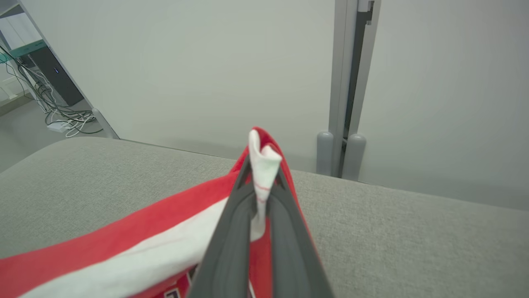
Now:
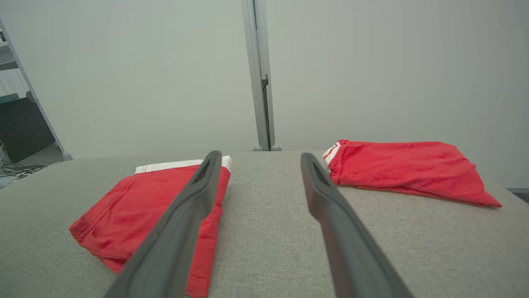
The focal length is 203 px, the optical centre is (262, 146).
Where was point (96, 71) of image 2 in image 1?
[99, 11]
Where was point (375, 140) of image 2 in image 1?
out of view
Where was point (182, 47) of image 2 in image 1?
out of view
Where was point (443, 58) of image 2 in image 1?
out of view
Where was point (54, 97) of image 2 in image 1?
[68, 46]
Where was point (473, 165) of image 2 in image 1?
out of view
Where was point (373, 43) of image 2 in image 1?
out of view
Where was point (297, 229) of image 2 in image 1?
out of view
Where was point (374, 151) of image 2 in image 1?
out of view
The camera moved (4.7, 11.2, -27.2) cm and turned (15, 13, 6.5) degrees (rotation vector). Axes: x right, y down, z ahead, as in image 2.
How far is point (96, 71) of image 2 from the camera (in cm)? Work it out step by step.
Same point in image 1: (99, 11)
Lens distortion: too large to triangulate
Depth by eye ≈ 75.4 cm
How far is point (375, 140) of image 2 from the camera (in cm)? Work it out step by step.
Same point in image 1: out of view, so can't triangulate
Depth by eye ≈ 71.1 cm
